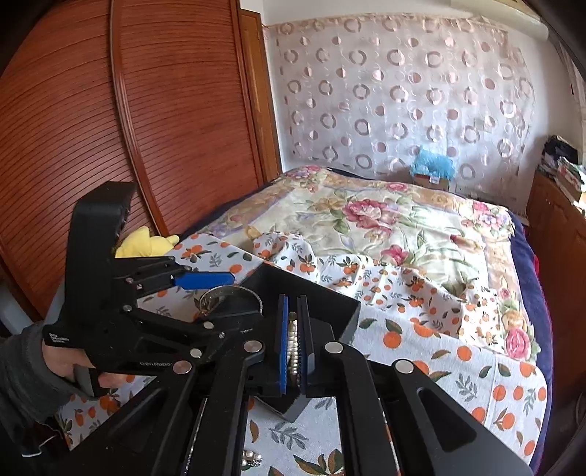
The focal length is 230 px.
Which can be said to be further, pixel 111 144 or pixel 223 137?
pixel 223 137

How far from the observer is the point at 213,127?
3.155 ft

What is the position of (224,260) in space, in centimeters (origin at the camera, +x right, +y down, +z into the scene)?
(-11.6, 2.4, 37.7)

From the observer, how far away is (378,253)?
758mm

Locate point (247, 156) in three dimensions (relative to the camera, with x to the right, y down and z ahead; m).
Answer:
(-0.259, -0.524, 1.217)

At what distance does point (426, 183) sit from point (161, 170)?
5.564 feet

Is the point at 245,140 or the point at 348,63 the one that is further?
the point at 348,63

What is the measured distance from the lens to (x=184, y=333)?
0.130 meters

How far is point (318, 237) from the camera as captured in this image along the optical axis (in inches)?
34.44

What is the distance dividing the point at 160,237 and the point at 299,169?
3.275 feet

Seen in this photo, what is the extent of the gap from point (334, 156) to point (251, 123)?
1077 mm

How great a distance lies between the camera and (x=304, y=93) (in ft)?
5.714

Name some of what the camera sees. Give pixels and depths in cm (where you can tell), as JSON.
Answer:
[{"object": "bead necklace", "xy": [293, 347]}, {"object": "bracelet", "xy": [218, 293]}, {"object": "box", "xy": [322, 300], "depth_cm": 23.1}]

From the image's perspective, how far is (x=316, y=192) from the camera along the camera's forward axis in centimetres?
122.4

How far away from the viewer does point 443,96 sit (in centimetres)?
114.2

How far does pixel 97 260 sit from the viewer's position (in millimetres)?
85

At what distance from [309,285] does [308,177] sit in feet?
3.843

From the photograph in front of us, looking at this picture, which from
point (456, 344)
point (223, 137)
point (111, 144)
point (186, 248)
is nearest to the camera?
point (456, 344)
